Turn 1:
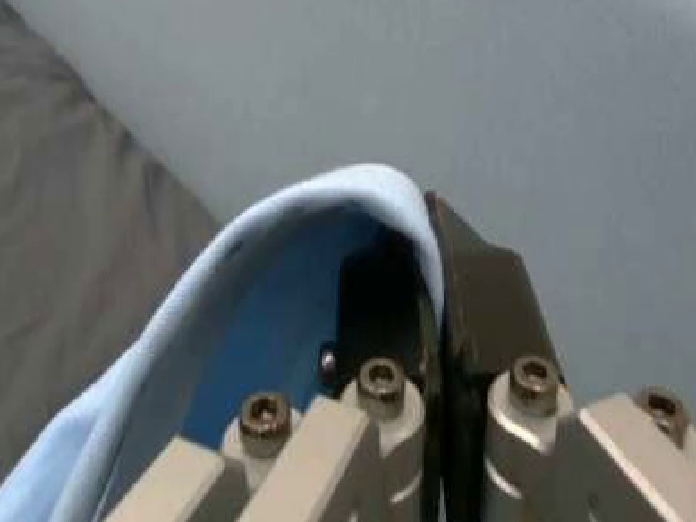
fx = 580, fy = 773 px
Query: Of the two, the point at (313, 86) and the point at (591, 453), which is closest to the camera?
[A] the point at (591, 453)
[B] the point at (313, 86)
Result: A
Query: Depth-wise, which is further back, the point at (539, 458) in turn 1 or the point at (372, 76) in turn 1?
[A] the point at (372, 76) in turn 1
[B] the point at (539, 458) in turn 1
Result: A
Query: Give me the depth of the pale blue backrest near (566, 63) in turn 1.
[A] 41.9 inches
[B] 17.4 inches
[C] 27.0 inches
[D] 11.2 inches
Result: B
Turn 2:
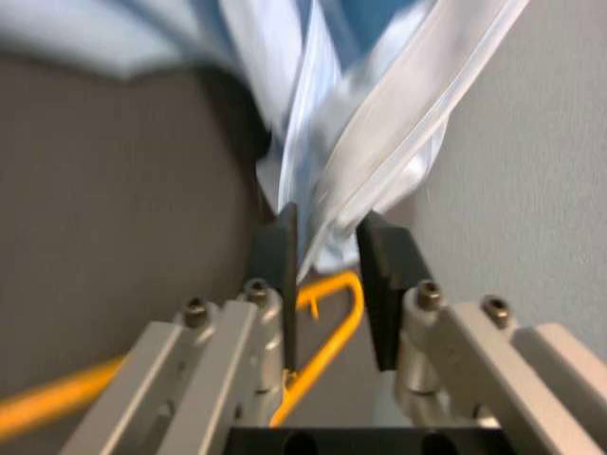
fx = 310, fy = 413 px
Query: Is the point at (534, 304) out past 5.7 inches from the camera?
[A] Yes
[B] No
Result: A
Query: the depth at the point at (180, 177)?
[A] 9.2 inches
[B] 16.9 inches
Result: A
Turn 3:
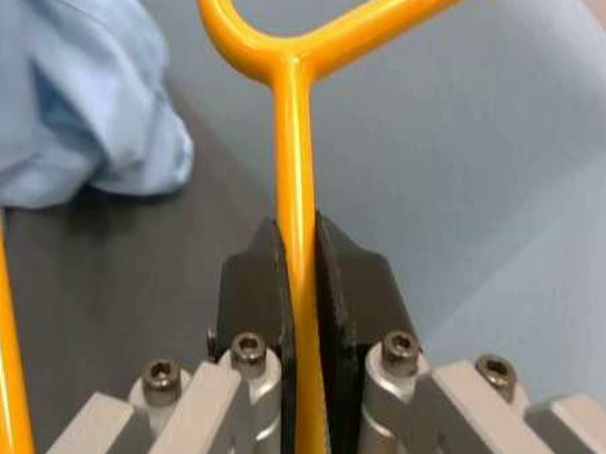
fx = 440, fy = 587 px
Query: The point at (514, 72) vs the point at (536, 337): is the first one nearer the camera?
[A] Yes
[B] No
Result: B
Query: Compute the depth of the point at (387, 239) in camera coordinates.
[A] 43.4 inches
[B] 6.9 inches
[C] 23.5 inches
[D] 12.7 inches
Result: C
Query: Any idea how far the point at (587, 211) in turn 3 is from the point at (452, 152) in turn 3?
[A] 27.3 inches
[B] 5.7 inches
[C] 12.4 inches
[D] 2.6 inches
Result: B
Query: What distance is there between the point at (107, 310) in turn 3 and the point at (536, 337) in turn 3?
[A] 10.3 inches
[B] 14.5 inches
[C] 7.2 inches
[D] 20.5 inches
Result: B
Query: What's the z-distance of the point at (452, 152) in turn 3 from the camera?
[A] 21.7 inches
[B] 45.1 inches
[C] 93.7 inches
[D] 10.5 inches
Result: A
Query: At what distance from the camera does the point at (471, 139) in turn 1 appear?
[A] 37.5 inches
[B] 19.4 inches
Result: B
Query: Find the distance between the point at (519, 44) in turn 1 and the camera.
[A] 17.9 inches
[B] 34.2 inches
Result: A
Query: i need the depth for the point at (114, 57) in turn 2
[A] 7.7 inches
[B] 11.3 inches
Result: A
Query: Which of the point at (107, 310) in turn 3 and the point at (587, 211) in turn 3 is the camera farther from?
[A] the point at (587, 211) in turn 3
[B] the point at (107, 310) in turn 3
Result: A
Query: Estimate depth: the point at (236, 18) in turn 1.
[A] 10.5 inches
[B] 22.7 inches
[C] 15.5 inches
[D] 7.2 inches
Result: B
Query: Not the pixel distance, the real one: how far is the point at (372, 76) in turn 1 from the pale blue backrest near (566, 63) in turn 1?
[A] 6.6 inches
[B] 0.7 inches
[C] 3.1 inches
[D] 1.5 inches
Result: A
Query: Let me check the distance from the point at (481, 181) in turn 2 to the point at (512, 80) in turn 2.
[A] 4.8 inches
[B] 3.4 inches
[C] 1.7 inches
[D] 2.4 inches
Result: A
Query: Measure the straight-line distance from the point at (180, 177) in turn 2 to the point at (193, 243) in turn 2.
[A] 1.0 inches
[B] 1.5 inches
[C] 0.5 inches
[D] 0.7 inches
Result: B
